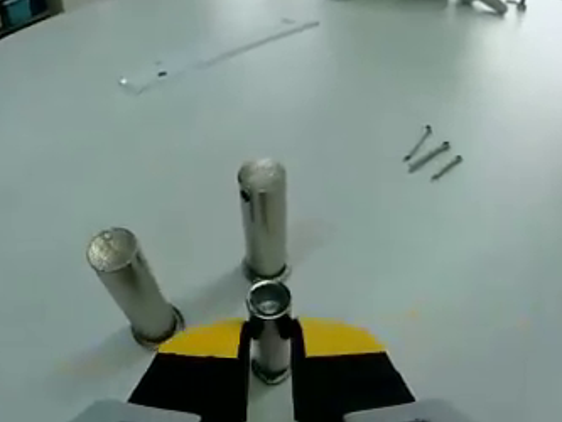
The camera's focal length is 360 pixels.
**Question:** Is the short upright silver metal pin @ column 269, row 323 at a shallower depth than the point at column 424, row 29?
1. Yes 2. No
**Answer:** 1. Yes

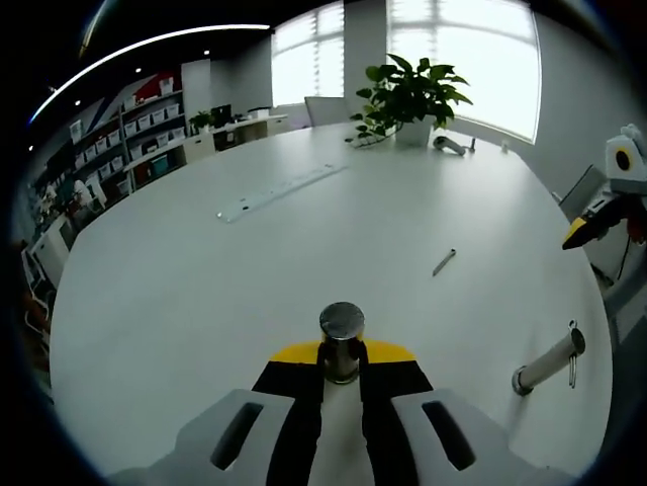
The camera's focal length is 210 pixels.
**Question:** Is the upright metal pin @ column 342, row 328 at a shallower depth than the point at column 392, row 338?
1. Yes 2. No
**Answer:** 1. Yes

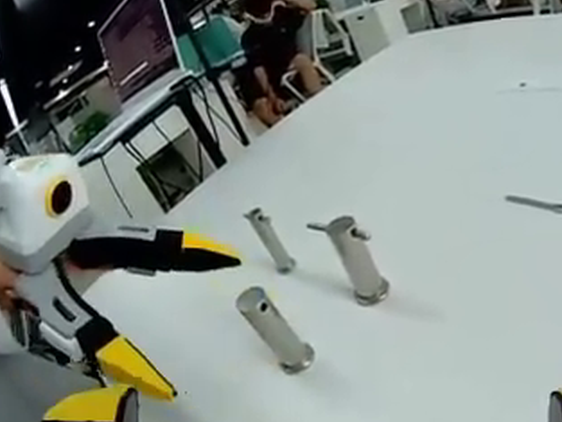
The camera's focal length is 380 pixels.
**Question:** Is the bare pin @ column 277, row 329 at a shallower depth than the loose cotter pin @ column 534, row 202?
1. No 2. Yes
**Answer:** 2. Yes

